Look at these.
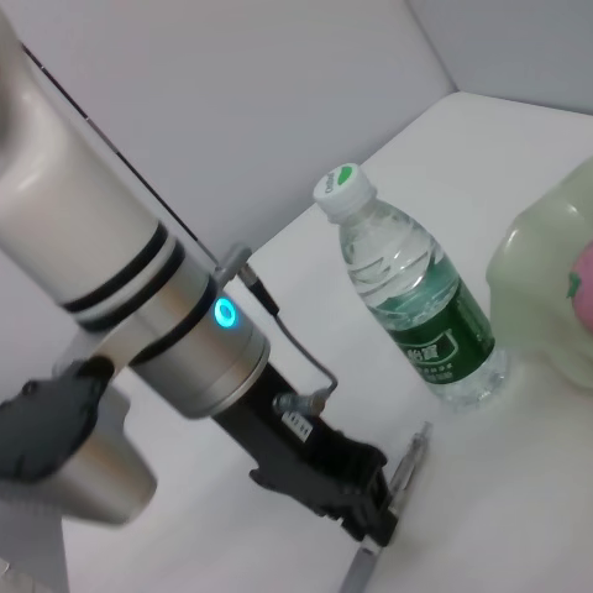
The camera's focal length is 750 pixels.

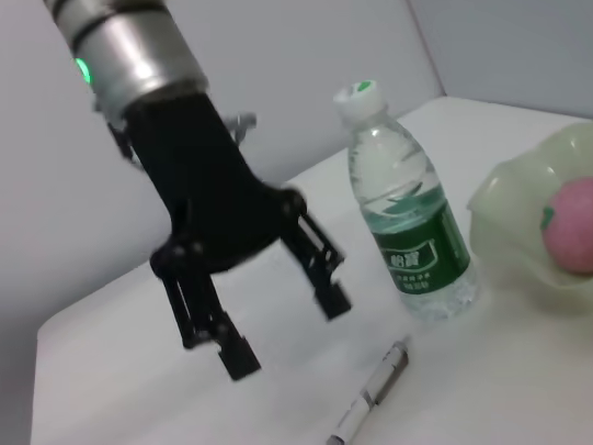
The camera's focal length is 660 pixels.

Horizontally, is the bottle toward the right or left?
Right.

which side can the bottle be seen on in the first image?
Right.

